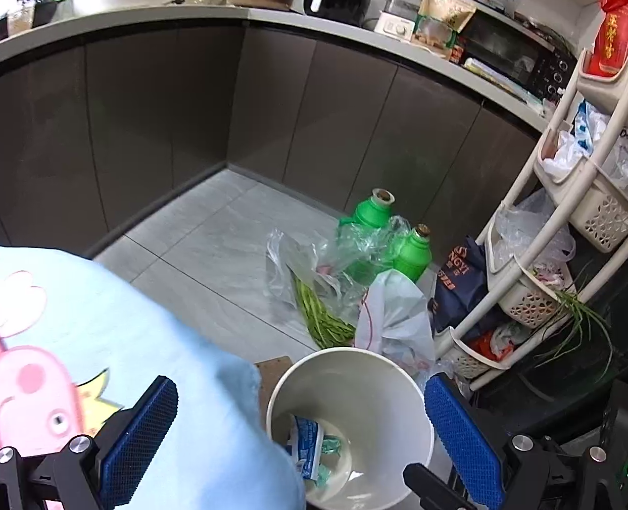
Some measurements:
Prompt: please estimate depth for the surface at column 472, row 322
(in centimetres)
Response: Around 71.1 cm

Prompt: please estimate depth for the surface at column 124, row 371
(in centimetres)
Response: Around 18.4 cm

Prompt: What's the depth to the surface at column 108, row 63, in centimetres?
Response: Around 59.3 cm

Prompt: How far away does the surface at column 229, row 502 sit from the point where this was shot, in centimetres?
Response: Around 14.2 cm

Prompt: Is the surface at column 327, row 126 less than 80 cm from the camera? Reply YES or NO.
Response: NO

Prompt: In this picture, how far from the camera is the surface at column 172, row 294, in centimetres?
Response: Around 90.1 cm

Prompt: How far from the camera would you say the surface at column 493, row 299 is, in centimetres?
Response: Around 64.9 cm

